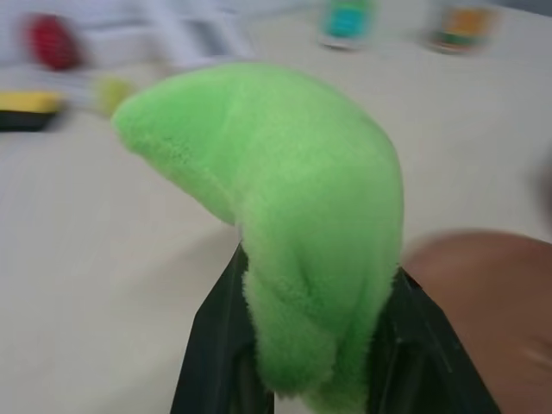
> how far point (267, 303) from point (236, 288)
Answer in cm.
approximately 0.7 cm
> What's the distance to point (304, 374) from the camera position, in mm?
approximately 62 mm
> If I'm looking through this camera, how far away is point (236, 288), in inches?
approximately 2.5 in
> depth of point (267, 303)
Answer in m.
approximately 0.060 m
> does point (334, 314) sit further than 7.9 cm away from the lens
no
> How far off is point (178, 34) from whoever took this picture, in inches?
approximately 13.9 in
